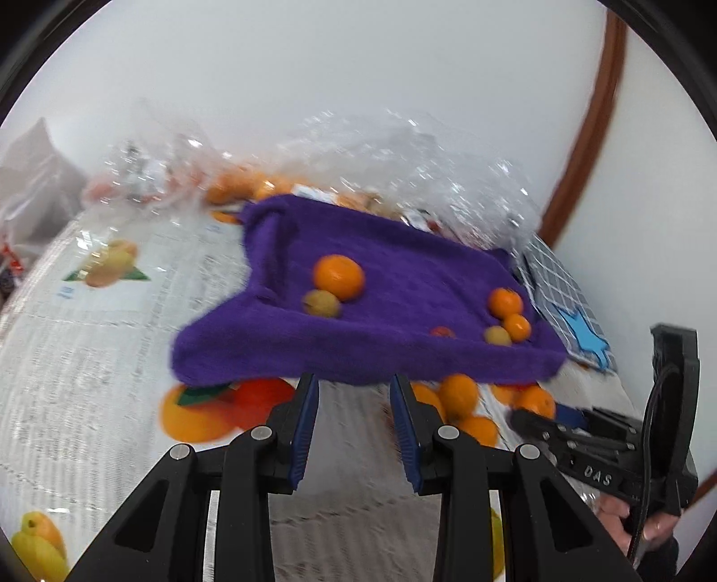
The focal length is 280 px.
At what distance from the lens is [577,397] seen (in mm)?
251

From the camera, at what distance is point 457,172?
39.6cm

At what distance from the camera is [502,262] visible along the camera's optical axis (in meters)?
0.394

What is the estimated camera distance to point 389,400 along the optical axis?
6.95 inches

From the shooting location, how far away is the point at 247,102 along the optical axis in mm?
307

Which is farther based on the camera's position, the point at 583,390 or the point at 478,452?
the point at 583,390

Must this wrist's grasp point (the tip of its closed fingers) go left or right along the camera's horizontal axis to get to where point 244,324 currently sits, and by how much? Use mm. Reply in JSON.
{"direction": "left", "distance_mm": 59}

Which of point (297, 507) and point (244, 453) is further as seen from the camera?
point (297, 507)

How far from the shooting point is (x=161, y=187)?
0.215 metres

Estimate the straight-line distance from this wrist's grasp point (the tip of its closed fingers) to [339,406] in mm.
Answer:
41

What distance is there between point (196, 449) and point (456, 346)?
0.176 metres

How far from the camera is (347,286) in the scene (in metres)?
0.219

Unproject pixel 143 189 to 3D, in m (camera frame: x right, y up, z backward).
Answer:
(-0.214, 0.123, -0.199)

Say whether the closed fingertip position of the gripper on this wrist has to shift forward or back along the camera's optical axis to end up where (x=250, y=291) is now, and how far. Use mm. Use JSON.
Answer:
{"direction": "forward", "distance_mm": 21}

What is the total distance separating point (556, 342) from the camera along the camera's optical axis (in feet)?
0.863

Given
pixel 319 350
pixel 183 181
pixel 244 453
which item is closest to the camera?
pixel 244 453

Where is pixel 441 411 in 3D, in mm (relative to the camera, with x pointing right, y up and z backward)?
(54, -63, -159)

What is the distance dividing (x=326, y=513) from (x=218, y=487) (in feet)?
0.233

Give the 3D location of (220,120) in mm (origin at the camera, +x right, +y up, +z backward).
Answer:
(-206, 293, -313)

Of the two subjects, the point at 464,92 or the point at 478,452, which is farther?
the point at 464,92

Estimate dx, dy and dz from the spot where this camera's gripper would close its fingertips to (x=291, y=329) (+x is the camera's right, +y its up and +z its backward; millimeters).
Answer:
(-35, 24, -20)

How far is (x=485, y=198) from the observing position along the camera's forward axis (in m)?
0.393

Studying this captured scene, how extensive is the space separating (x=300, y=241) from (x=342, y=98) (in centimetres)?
27.2

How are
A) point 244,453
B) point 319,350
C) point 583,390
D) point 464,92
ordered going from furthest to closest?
point 464,92 > point 583,390 > point 319,350 > point 244,453

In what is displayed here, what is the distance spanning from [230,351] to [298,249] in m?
0.159

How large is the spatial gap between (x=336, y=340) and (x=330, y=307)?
0.041 meters

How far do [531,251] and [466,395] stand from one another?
1.301 ft
